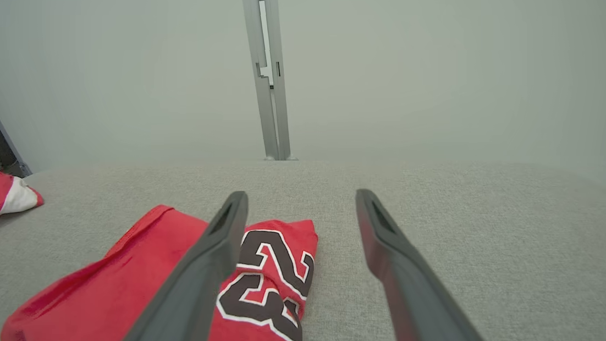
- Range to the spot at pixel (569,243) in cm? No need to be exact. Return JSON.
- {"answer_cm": 28}
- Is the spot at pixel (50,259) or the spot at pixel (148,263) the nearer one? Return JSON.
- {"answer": "spot at pixel (148,263)"}
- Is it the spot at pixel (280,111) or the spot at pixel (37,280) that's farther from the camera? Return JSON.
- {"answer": "spot at pixel (280,111)"}
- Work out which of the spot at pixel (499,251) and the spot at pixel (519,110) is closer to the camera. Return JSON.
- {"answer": "spot at pixel (499,251)"}
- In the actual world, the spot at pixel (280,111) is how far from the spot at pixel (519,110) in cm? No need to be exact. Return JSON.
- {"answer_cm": 60}
